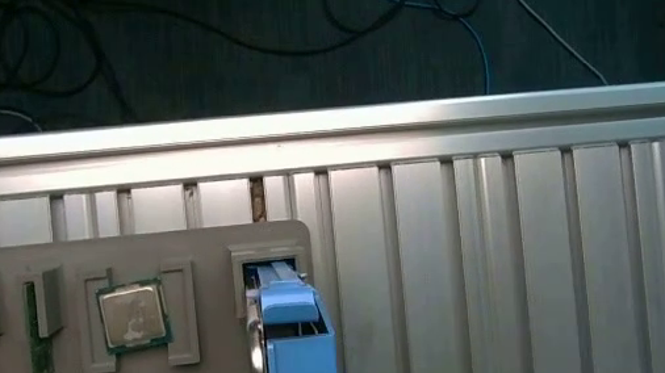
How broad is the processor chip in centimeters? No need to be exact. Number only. 4
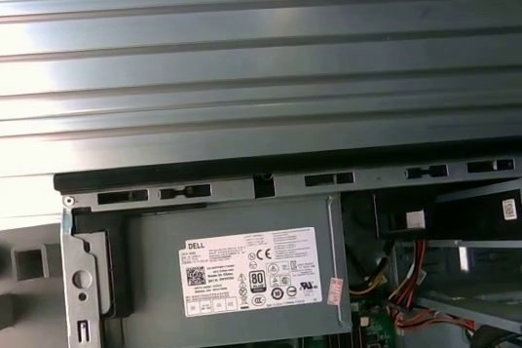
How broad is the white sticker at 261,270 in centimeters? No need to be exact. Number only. 4
